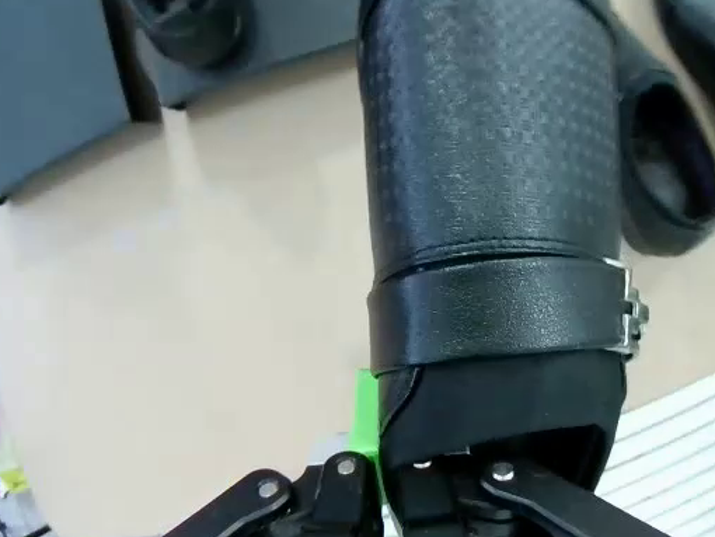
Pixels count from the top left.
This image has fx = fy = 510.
At what distance from the camera does the point at column 114, row 52 appear? -> Close to 15.0 in.
Please report the distance between the lens and the small silver buckle at column 630, row 314. -> Approximately 4.3 in.
Estimate how far from the lens the point at column 567, row 42 is. -> The depth is 4.1 in.
How far would I have to move to get from the small silver buckle at column 630, row 314 to the point at column 195, row 470 in a straight line? -> I get 16.8 in.
I'd like the distance from the camera to the point at column 159, row 435. -> Close to 17.3 in.
What depth would a depth sensor at the camera report for the point at column 195, row 470? -> Estimated at 17.0 in.
Is the point at column 44, row 96 nearer the camera than the point at column 644, row 211 is? (Y/N) -> N
